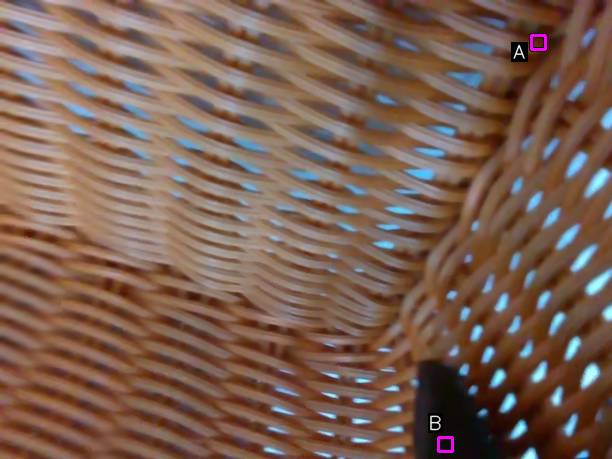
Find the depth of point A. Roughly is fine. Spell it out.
five inches
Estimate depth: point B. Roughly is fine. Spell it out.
four inches
